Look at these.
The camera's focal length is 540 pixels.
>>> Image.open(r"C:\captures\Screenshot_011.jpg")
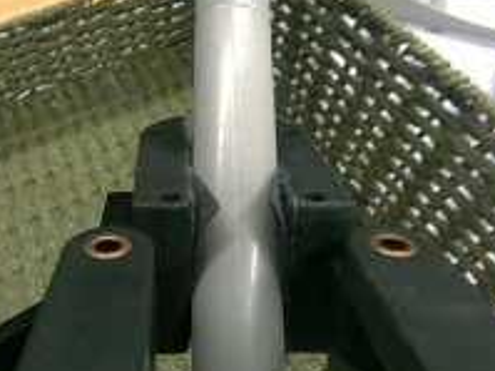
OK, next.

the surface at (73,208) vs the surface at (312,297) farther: the surface at (73,208)
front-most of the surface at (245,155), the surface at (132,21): the surface at (245,155)
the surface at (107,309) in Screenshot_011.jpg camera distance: 65 mm
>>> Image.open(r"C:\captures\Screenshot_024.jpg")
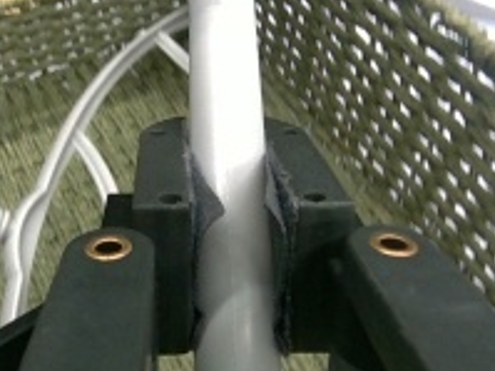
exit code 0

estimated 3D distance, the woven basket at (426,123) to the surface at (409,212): 54 mm
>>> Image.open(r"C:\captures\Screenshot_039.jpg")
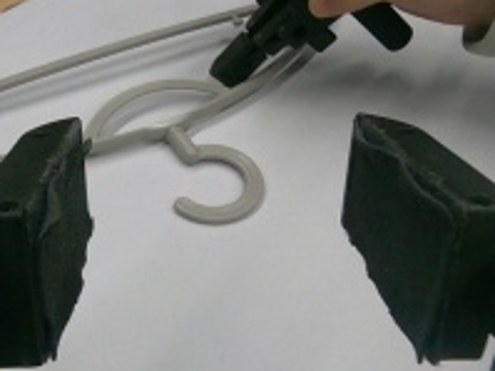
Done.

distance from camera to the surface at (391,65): 472 mm
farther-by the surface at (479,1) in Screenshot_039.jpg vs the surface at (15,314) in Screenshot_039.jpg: 289 mm
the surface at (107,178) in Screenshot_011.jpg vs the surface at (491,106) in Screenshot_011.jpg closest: the surface at (491,106) in Screenshot_011.jpg
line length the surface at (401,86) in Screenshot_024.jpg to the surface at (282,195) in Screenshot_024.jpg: 182 mm
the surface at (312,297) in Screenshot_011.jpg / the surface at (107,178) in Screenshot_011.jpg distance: 241 mm
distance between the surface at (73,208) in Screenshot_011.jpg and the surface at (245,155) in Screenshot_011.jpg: 222 mm
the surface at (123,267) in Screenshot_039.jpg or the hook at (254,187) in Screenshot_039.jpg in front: the surface at (123,267) in Screenshot_039.jpg
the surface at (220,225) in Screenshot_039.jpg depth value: 329 mm
